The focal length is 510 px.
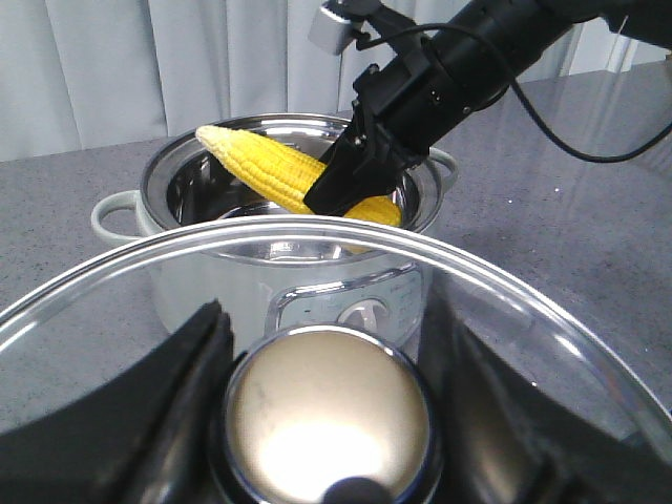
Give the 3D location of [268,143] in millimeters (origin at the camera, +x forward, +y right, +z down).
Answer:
(407, -54, -68)

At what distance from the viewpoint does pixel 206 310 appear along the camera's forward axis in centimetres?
11.1

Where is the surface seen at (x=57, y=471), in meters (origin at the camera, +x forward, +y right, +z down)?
(0.060, -0.032, 0.028)

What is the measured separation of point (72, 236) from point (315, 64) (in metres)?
0.443

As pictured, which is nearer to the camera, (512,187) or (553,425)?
(553,425)

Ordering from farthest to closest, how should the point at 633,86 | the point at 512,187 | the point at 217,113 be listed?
the point at 633,86, the point at 217,113, the point at 512,187

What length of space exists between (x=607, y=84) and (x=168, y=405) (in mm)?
1190

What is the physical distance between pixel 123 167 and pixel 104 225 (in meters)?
0.132

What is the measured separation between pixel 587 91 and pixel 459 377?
107.4cm

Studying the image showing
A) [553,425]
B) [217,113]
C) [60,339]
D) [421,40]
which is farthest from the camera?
[217,113]

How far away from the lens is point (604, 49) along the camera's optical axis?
43.66 inches

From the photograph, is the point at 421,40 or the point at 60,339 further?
the point at 60,339

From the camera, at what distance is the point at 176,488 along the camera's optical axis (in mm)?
76

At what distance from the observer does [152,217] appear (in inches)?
13.97

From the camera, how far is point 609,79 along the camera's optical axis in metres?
1.094

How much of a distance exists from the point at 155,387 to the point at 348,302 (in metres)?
0.223

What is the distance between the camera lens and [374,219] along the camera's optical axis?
393 mm

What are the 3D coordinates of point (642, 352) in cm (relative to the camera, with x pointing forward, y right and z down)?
(45.4, 26.7, 10.8)

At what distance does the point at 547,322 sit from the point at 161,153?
13.83 inches

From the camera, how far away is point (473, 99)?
0.322 m

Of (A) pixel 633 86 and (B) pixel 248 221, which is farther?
(A) pixel 633 86

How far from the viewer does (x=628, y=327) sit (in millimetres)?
479

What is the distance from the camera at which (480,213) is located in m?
0.629
